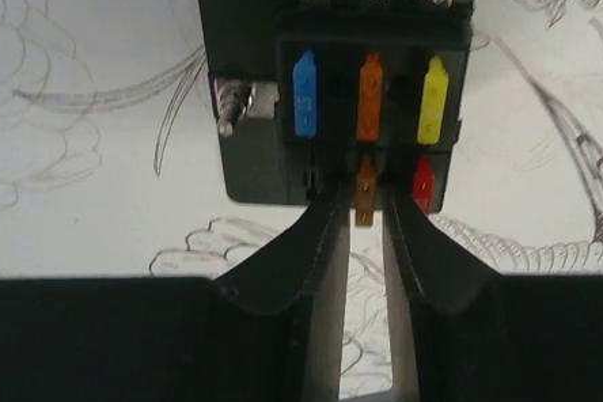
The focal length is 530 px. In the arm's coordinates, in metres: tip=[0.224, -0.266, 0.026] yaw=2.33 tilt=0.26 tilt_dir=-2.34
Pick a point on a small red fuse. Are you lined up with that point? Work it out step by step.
Small red fuse: pixel (371, 72)
Going straight down, the gripper lands at: (347, 192)
Offset right in the image ≈ 0.007 m
Offset up in the image ≈ 0.042 m
Image right, in the arm's axes = (cos(yaw), sin(yaw)) = (cos(2.33), sin(2.33)) = (-0.688, 0.725)
Image up, in the arm's axes = (-sin(yaw), cos(yaw)) = (-0.725, -0.688)
Move = offset right × image right + offset up × image up = 0.007 × (-0.688, 0.725) + 0.042 × (-0.725, -0.688) = (-0.035, -0.024) m
Goal = tip + move = (0.224, -0.266) + (-0.035, -0.024) = (0.189, -0.290) m
Length of the move = √((-0.035)² + (-0.024)²) = 0.042 m
Lined up (within 0.02 m)? 0.042 ≥ 0.02, so no
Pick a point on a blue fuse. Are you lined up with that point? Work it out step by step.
Blue fuse: pixel (304, 71)
Going straight down, the gripper lands at: (347, 192)
Offset right in the image ≈ -0.008 m
Offset up in the image ≈ 0.042 m
Image right, in the arm's axes = (cos(yaw), sin(yaw)) = (cos(2.33), sin(2.33)) = (-0.688, 0.725)
Image up, in the arm's axes = (-sin(yaw), cos(yaw)) = (-0.725, -0.688)
Move = offset right × image right + offset up × image up = -0.008 × (-0.688, 0.725) + 0.042 × (-0.725, -0.688) = (-0.025, -0.035) m
Goal = tip + move = (0.224, -0.266) + (-0.025, -0.035) = (0.199, -0.301) m
Length of the move = √((-0.025)² + (-0.035)²) = 0.043 m
Lined up (within 0.02 m)? 0.043 ≥ 0.02, so no
